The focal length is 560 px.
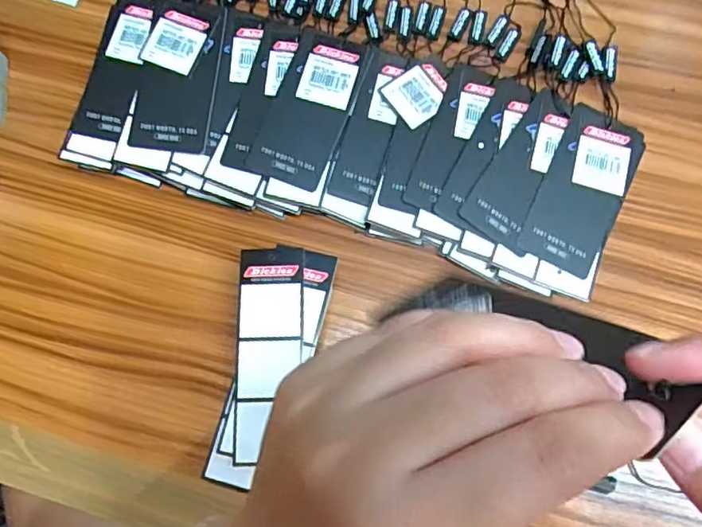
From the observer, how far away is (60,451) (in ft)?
1.056

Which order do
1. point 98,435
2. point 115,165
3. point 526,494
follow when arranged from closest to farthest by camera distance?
1. point 526,494
2. point 98,435
3. point 115,165

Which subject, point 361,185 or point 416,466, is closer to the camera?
point 416,466

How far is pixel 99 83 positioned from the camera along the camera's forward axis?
1.211ft

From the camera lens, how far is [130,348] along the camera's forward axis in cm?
34.0

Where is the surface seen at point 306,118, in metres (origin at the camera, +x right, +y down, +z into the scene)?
(-0.029, -0.094, 0.361)

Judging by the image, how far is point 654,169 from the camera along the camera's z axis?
0.363 m

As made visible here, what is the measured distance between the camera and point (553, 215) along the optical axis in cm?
34.6

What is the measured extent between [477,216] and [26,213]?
0.966ft

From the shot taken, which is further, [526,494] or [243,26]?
[243,26]

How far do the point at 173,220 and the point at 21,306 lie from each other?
0.353ft

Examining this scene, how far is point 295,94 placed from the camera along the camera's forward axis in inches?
14.33

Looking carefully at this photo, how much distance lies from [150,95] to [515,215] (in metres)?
0.248

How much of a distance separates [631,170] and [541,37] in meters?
0.114

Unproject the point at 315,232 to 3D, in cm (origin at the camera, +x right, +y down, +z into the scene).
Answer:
(-2.3, -2.0, 35.7)

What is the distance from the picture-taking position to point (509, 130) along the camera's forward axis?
35.7cm

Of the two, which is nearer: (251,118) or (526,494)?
(526,494)

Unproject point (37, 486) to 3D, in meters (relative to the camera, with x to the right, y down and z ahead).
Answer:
(-0.178, 0.126, 0.315)

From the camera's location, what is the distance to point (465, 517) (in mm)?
110

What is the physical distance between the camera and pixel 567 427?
0.386 feet

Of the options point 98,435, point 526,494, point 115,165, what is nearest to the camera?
point 526,494

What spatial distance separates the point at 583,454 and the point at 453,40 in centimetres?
34.4

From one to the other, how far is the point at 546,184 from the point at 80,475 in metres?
0.327
